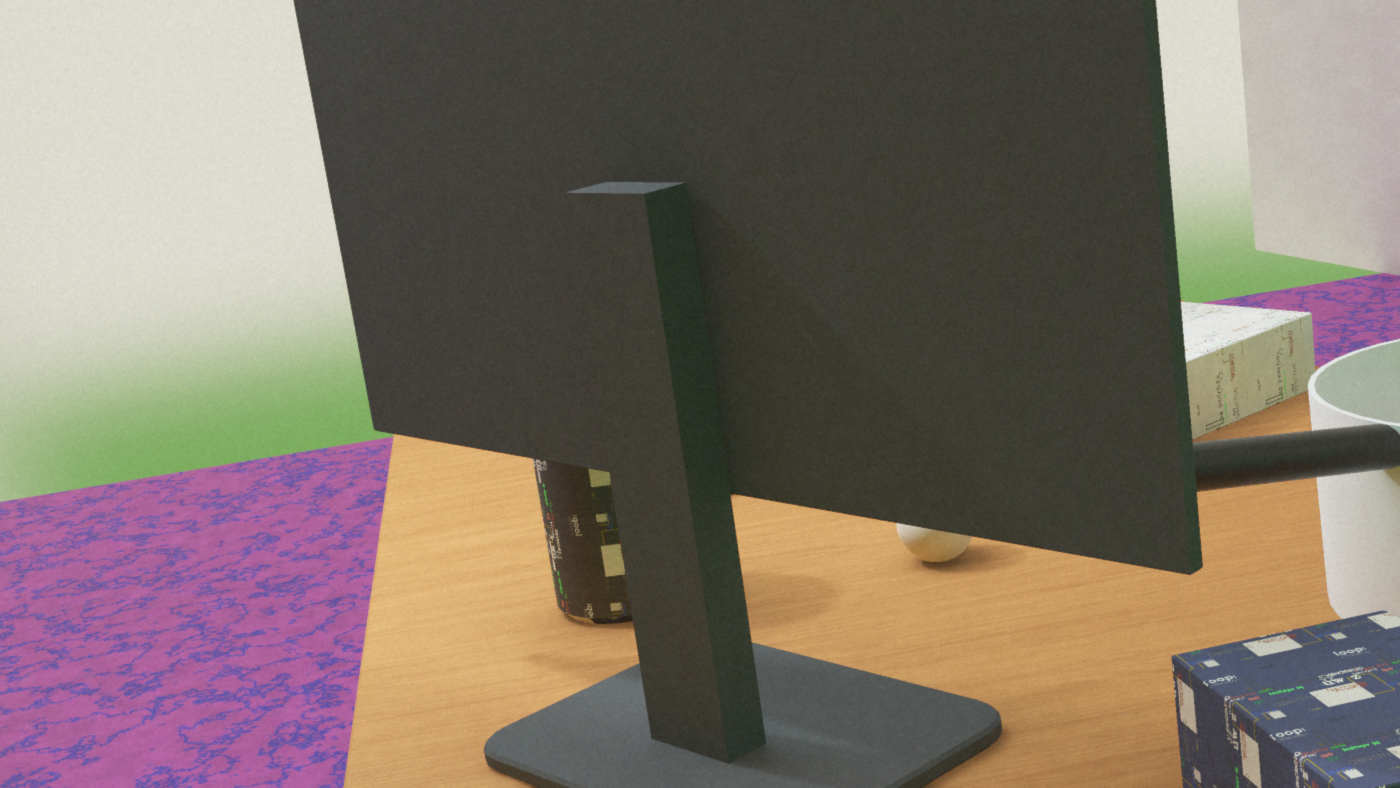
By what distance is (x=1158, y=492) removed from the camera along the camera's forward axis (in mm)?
713

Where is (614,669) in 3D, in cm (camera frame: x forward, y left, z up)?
(106.7, 4.7, -15.2)

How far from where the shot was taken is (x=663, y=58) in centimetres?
84.8

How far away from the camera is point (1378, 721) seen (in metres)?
0.728

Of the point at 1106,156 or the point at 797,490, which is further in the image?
the point at 797,490

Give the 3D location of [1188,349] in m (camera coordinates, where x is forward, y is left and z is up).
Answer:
(1.341, -0.338, 0.031)

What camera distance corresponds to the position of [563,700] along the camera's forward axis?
3.307 ft

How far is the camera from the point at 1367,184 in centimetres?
580.3

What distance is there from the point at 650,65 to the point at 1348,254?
5491 mm

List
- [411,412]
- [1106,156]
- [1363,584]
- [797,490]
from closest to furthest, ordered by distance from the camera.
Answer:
[1106,156], [797,490], [1363,584], [411,412]

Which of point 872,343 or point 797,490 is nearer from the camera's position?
point 872,343

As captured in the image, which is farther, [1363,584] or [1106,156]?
[1363,584]

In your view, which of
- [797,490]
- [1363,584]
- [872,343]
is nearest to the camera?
[872,343]

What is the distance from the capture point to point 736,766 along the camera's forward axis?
901 mm

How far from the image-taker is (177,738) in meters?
3.562

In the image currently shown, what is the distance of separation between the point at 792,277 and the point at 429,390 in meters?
0.302

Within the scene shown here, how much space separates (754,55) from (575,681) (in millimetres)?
400

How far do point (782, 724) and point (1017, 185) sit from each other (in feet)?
1.086

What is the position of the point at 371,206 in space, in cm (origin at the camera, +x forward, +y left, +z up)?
(105.1, 17.8, 10.2)

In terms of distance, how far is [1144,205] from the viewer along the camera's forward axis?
26.94 inches

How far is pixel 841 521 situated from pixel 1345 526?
37.5 cm

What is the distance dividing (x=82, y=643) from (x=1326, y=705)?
3.785 m

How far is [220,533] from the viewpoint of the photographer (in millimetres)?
4848
